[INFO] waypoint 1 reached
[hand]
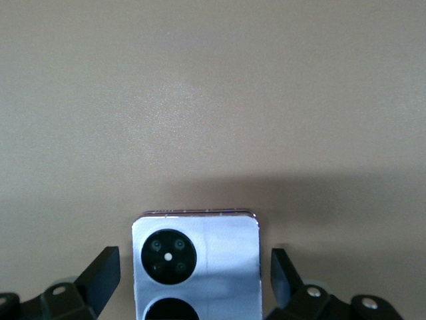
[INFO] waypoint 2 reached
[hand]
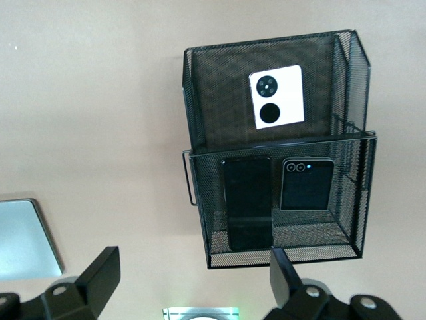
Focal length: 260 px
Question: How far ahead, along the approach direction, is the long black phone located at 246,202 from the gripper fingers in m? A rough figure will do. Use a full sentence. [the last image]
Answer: Measured along the approach axis, the fingertips are short of the long black phone located at 246,202 by 0.23 metres.

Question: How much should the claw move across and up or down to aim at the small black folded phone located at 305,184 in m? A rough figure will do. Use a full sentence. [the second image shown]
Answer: The horizontal and vertical correction to target the small black folded phone located at 305,184 is 0.14 metres right and 0.00 metres up.

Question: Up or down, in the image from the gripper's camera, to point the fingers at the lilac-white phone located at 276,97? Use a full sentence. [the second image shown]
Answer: As shown by the wrist cam, the gripper reaches the lilac-white phone located at 276,97 in aim by moving up.

